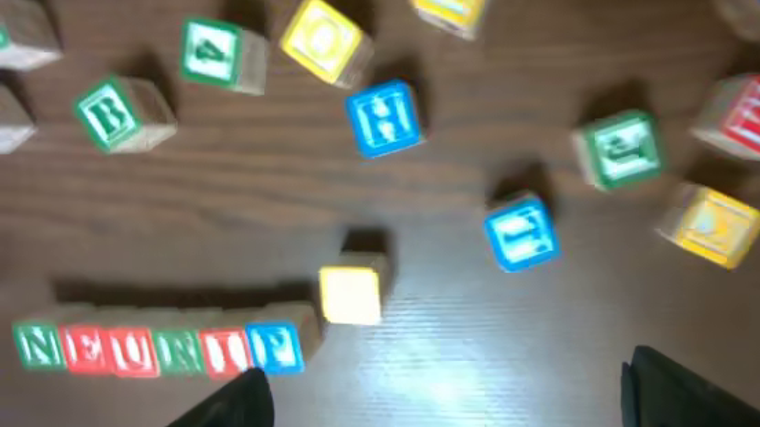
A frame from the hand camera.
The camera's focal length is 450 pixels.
To line the gripper up with the small pale wooden cube located at column 29, row 42, it should move 0.22 metres to the left and 0.06 metres up.
Getting the fingertips onto the block located at column 225, row 53 requires moving 0.11 metres to the left, 0.06 metres up and 0.17 metres forward.
Taken left-right from the claw, the yellow cube located at column 713, row 225 is located 0.13 metres to the right.
For the fingertips to be even with the yellow cube located at column 713, row 225, the arm must advance 0.13 metres.
Looking down the gripper's axis, the fingertips are behind the small pale wooden cube located at column 29, row 42 by 0.19 metres.
